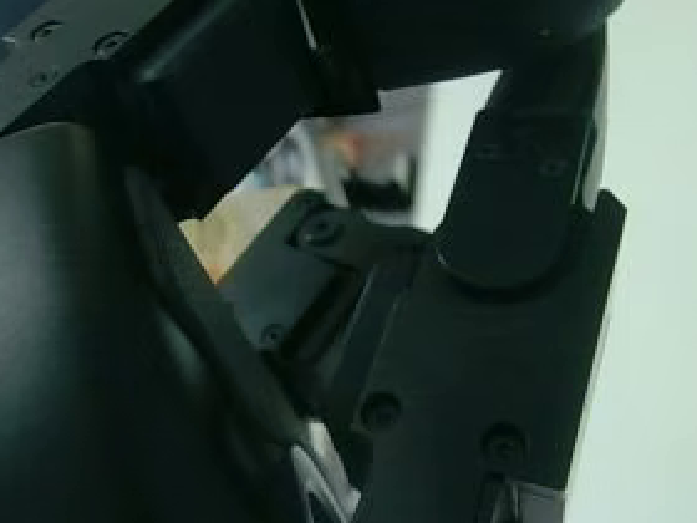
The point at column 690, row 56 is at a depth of 0.260 metres.
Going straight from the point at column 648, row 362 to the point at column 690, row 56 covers 0.120 metres.
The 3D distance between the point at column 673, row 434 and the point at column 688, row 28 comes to 0.150 metres.
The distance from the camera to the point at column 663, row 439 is 0.295 metres.
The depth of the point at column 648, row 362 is 0.302 metres.
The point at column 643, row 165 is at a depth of 0.292 metres.
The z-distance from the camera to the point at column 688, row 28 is 0.259 metres.
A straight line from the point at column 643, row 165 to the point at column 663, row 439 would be 0.110 metres long.
